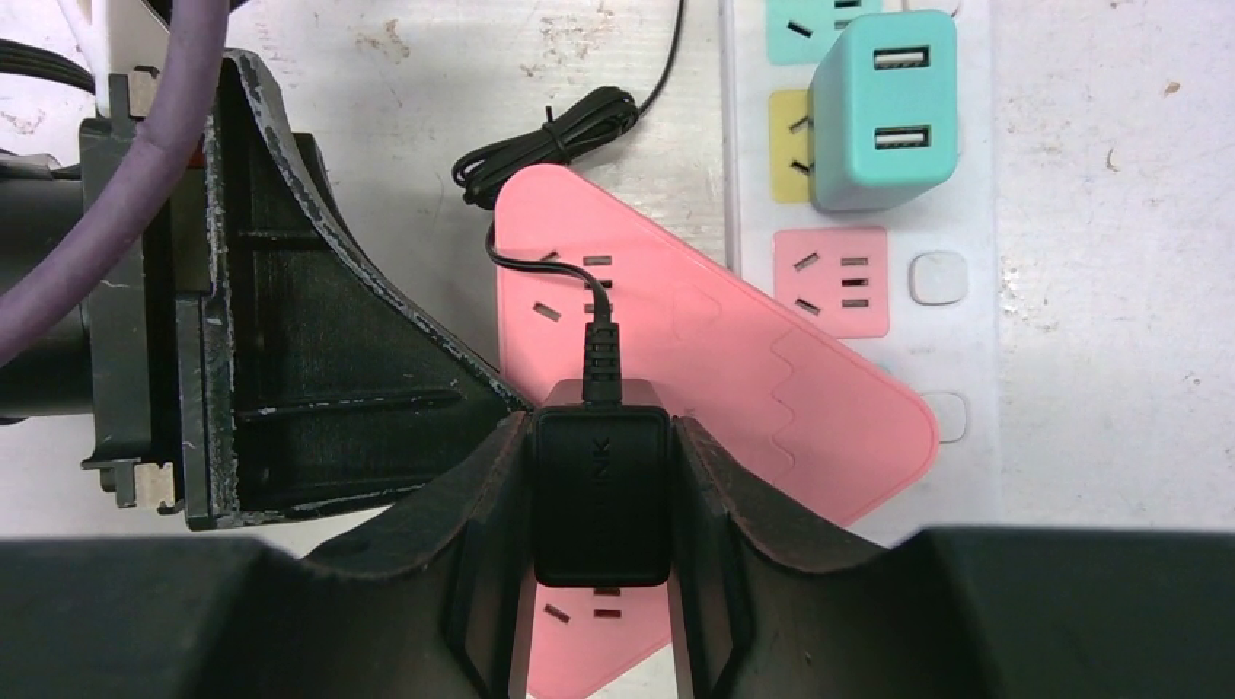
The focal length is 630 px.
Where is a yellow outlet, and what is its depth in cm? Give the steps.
Location: (787, 102)
Opposite edges: (790, 91), (790, 203)
Size in pixels = 203 - 91 = 112 px
Physical size ≈ 3.4 cm
Distance from the camera = focal length * physical size / size in pixels = 630 * 3.4 / 112 = 19.1 cm
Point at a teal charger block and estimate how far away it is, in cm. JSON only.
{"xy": [886, 131], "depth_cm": 14.4}
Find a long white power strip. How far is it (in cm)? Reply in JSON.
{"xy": [937, 350], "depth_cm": 18.5}
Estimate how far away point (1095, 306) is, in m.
0.211
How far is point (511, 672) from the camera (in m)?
0.107
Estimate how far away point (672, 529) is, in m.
0.129
